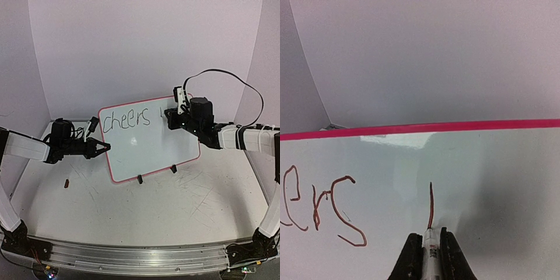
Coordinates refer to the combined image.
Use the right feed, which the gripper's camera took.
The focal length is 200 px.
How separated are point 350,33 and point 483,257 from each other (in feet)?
1.767

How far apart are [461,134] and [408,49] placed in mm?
342

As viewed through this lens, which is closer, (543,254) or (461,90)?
(543,254)

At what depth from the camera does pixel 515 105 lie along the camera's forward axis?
0.347 meters

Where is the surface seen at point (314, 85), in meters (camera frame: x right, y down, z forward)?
(-0.411, -0.211, 0.693)

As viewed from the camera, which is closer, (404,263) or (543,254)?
(404,263)

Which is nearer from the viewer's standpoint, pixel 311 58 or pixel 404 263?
pixel 404 263

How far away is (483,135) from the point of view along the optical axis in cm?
11.8

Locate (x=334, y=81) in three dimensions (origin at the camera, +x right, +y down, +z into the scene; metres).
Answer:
(-0.287, -0.195, 0.614)

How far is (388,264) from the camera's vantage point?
0.457 ft

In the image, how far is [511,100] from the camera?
34.4 cm

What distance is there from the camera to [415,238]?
8.2cm

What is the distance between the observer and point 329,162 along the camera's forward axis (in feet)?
0.480

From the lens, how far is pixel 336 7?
0.419m

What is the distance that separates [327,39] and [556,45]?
580mm

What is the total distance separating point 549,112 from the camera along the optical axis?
31.2 centimetres

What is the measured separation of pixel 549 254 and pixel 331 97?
752 millimetres
